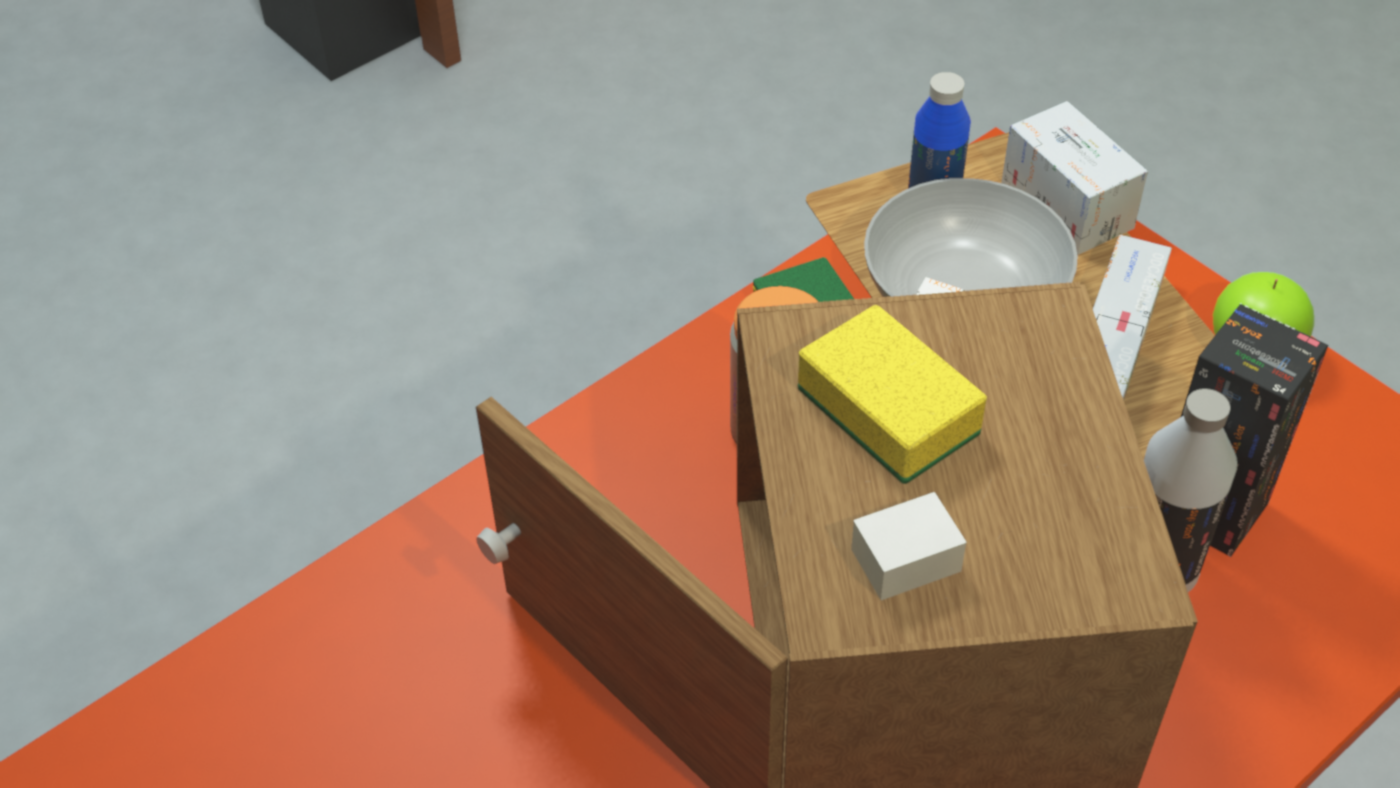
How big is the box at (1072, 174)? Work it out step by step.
Actual span ≈ 14.4 cm
Endpoints: (1017, 123), (1130, 229)
Span in pixels = √((1130 - 1017)² + (229 - 123)²) = 155 px
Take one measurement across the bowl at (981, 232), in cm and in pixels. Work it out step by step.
Actual span ≈ 18.1 cm
Endpoints: (865, 241), (1066, 226)
Span in pixels = √((1066 - 865)² + (241 - 226)²) = 202 px
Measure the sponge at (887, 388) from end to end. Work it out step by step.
Actual span ≈ 11.8 cm
Endpoints: (827, 334), (956, 450)
Span in pixels = √((956 - 827)² + (450 - 334)²) = 173 px
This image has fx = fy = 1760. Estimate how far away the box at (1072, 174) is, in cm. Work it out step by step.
Distance from the camera = focal length × actual span / span in pixels = 1760 × 14.4 / 155 = 163.5 cm
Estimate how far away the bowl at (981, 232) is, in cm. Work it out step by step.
Distance from the camera = focal length × actual span / span in pixels = 1760 × 18.1 / 202 = 157.7 cm
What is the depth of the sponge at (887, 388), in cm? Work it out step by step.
Distance from the camera = focal length × actual span / span in pixels = 1760 × 11.8 / 173 = 120.0 cm
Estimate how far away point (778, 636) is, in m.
1.35
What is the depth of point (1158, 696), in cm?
115.1
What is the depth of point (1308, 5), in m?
3.40
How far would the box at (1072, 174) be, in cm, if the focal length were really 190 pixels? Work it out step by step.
Distance from the camera = focal length × actual span / span in pixels = 190 × 14.4 / 155 = 17.7 cm
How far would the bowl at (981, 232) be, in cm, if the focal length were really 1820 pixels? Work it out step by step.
Distance from the camera = focal length × actual span / span in pixels = 1820 × 18.1 / 202 = 163.1 cm
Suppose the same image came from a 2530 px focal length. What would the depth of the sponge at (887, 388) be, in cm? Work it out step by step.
Distance from the camera = focal length × actual span / span in pixels = 2530 × 11.8 / 173 = 172.6 cm
